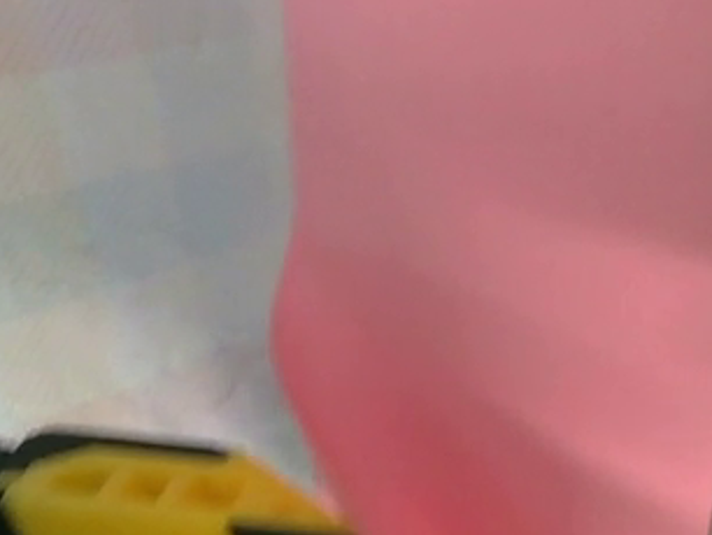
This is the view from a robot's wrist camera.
Operator: camera to the spot at pixel 447,450 distance pls
(in centimetres)
Robot: Around 16.4 cm
Operator: Looking at this photo, what's the depth of the spot at pixel 673,484 (centimetres)?
Robot: Around 12.4 cm
Operator: Which object has the greater depth, the spot at pixel 143,59 or the paper near 540,126?
Robot: The spot at pixel 143,59
Operator: How far does the spot at pixel 708,226 lie from the point of view of this shot (centimetres)?
Robot: Around 10.7 cm
Operator: How far back from the lens is the spot at pixel 189,36 (centimetres)?
Robot: Around 19.1 cm
